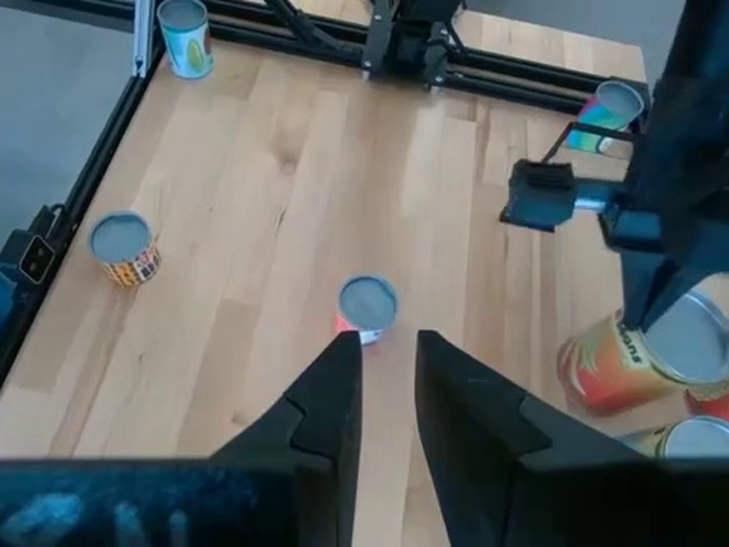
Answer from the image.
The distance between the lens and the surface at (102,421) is 47.8 cm.
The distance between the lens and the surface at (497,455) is 6.2 cm.
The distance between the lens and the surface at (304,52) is 73.9 cm.
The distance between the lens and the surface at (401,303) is 59.0 cm.
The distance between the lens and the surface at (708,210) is 21.8 cm.
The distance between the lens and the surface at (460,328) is 58.7 cm.
